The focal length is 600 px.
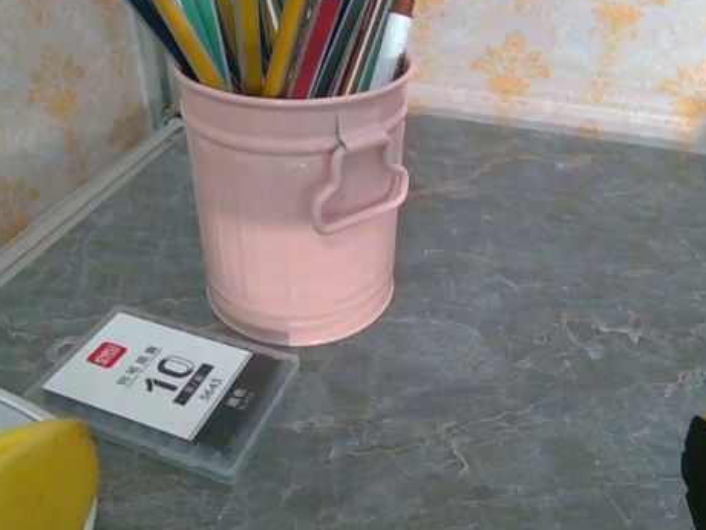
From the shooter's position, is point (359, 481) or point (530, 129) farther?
point (530, 129)

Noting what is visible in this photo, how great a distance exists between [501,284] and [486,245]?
0.034 meters

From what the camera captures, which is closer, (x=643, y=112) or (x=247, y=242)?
(x=247, y=242)

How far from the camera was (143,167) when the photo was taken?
0.395 m

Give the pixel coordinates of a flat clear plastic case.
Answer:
(169, 389)

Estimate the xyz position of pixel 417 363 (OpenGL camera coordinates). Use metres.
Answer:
(0.028, -0.042, -0.261)

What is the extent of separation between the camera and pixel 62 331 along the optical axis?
0.900 ft

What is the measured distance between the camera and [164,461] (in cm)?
22.1

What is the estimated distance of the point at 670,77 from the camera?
1.418 feet

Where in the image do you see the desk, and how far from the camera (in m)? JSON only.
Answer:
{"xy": [582, 302], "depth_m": 0.295}

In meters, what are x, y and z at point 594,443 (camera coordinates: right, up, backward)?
(0.092, -0.068, -0.230)

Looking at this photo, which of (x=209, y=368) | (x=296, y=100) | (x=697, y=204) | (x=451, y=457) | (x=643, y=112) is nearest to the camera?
(x=296, y=100)

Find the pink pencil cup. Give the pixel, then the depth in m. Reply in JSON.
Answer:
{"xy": [299, 210], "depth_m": 0.226}

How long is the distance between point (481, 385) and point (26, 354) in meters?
0.193

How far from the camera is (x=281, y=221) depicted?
229mm

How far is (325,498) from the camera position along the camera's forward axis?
211mm

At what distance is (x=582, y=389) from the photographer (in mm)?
251

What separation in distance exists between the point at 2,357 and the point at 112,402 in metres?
0.065

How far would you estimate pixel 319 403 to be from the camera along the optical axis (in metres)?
0.243

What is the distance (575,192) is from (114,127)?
35.5 centimetres
